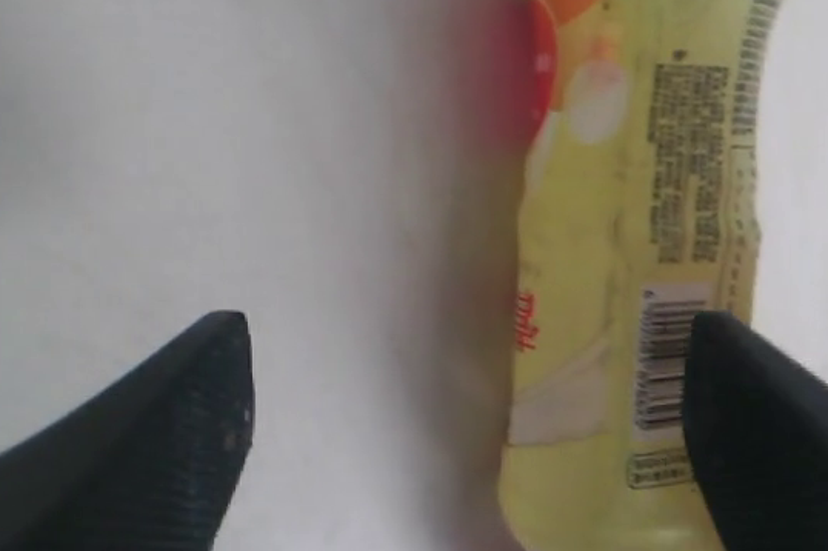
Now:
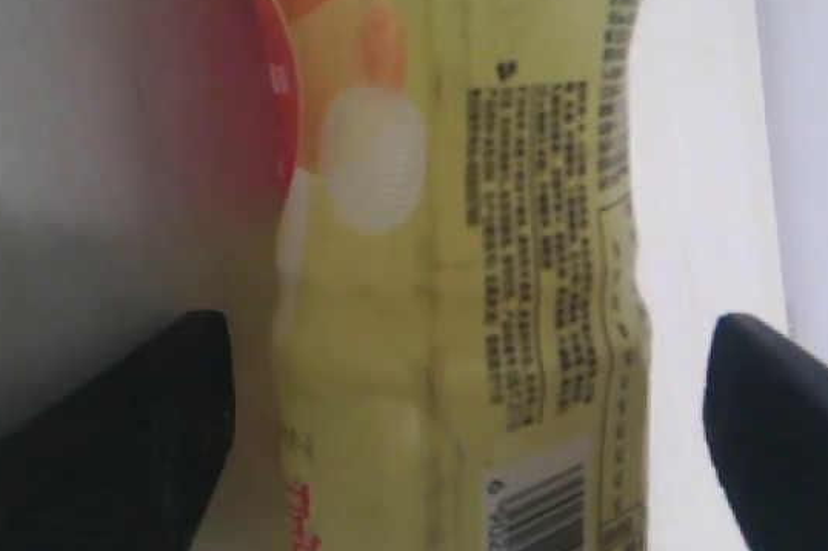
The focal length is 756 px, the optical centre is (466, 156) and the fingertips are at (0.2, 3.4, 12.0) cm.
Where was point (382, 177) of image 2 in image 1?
[599, 112]
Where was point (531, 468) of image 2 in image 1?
[672, 290]
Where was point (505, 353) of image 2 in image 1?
[662, 217]
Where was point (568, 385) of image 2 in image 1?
[699, 245]
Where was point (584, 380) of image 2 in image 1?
[710, 246]
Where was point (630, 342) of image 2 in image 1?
[743, 232]
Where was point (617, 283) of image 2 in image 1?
[739, 196]
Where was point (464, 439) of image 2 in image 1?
[632, 262]
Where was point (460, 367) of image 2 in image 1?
[634, 221]
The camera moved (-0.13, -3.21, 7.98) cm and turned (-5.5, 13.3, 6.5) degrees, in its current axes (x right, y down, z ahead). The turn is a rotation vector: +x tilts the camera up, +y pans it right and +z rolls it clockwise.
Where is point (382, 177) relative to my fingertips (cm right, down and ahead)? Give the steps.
Same point in image 1: (599, 112)
Lens distortion: small
Corrected for the turn = (599, 112) rotated by (5.5, -13.3, -6.5) degrees = (413, 35)
Disparity in y = 35 − 177 = -142 px
Pixels from centre = 35 − 156 = -121 px
Depth = (focal length × move down − pixels from centre × move ahead) / disparity = (756 × (-3.21) − (-121) × 7.98) / (-142) = (-2426.76 − (-965.58)) / (-142) = -1461.18 / (-142) = 10.3 cm
Right of the camera = (x − centre x) × depth / focal length = (382 − 466) × 10.3 / 756 = -1.1 cm
Down from the camera = (y − centre y) × depth / focal length = (177 − 156) × 10.3 / 756 = 0.3 cm
From the fingertips = (right, down, depth) − fingertips = (-1.1, 0.3, 10.3) − (0.2, 3.4, 12.0) = (-1.3, -3.1, -1.7) cm
Between the fingers? no
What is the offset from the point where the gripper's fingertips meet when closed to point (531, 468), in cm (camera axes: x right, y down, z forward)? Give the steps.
Same point in image 1: (672, 290)
Lens distortion: small
Corrected for the turn = (672, 290) rotated by (5.5, -13.3, -6.5) degrees = (500, 199)
Disparity in y = 199 − 468 = -269 px
Pixels from centre = 199 − 156 = 43 px
Depth = (focal length × move down − pixels from centre × move ahead) / disparity = (756 × (-3.21) − 43 × 7.98) / (-269) = (-2426.76 − 343.14) / (-269) = -2769.9 / (-269) = 10.3 cm
Right of the camera = (x − centre x) × depth / focal length = (531 − 466) × 10.3 / 756 = 0.9 cm
Down from the camera = (y − centre y) × depth / focal length = (468 − 156) × 10.3 / 756 = 4.3 cm
From the fingertips = (right, down, depth) − fingertips = (0.9, 4.3, 10.3) − (0.2, 3.4, 12.0) = (0.7, 0.9, -1.7) cm
Between the fingers? yes
